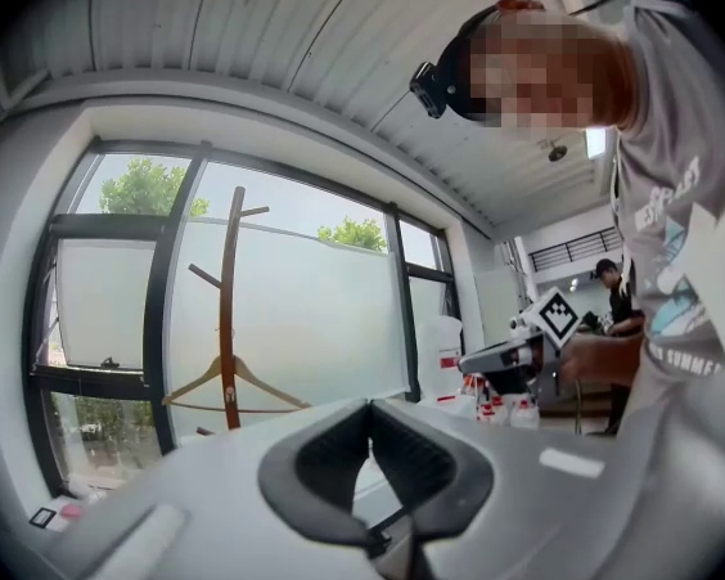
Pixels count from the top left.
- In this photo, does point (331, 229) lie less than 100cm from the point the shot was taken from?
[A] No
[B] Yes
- [A]
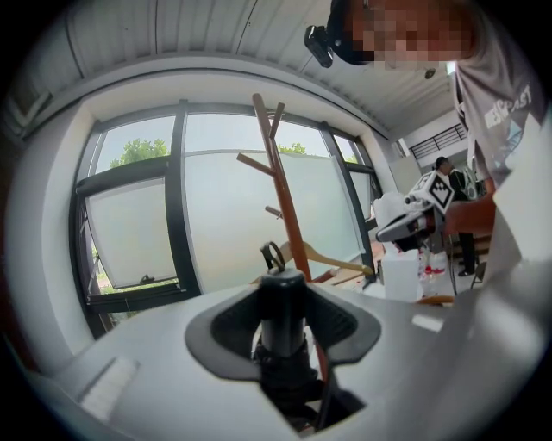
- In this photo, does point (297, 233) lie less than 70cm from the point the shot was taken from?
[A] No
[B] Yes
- [B]
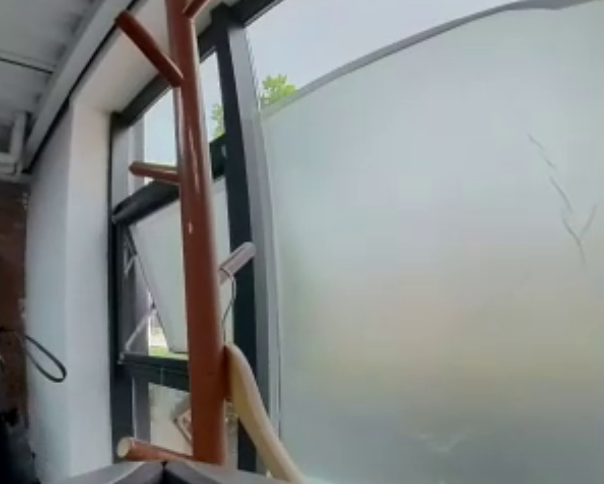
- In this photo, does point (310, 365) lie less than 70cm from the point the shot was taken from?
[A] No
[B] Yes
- [A]
